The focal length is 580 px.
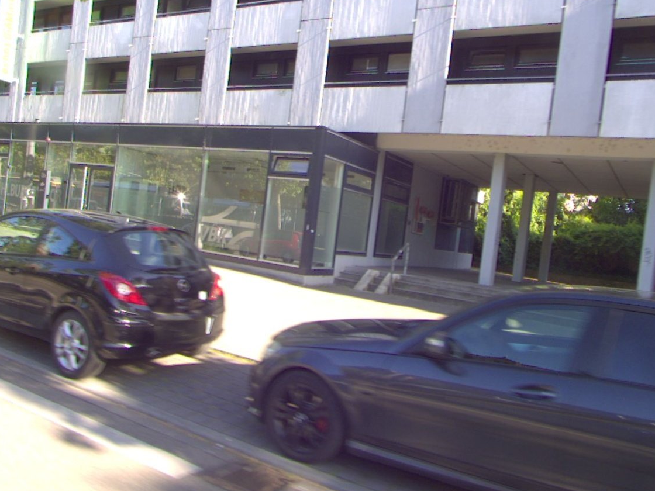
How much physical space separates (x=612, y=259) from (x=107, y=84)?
83.6ft

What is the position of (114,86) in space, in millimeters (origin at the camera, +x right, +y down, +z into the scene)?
(-9247, -6668, 24985)

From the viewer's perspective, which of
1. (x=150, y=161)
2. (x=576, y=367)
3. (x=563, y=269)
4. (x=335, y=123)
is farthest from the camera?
(x=563, y=269)

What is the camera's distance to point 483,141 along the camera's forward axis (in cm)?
1684

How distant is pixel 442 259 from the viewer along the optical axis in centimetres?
2482

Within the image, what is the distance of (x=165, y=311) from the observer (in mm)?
5374

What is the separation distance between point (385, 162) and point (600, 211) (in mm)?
43604

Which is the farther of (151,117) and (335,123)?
(151,117)

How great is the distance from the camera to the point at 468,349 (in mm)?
3986

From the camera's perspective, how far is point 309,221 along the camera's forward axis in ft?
50.9

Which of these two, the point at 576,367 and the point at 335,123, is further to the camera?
the point at 335,123

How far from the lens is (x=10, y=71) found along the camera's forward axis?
2615 centimetres

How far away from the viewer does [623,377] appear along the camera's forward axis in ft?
10.8

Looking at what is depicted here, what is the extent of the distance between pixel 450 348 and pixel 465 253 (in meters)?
24.6

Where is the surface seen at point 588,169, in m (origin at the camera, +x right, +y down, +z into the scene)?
(7.93, -2.22, 17.69)

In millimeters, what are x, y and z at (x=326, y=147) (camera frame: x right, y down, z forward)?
(-47, -2572, 15667)

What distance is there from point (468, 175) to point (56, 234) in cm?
1873

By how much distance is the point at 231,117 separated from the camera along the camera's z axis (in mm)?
19848

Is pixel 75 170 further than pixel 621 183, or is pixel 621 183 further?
pixel 75 170

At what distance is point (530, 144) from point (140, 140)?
40.0 ft

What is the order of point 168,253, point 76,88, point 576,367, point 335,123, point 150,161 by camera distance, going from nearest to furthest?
point 576,367, point 168,253, point 335,123, point 150,161, point 76,88

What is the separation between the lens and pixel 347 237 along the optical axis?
36232 mm

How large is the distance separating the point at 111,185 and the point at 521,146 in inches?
525
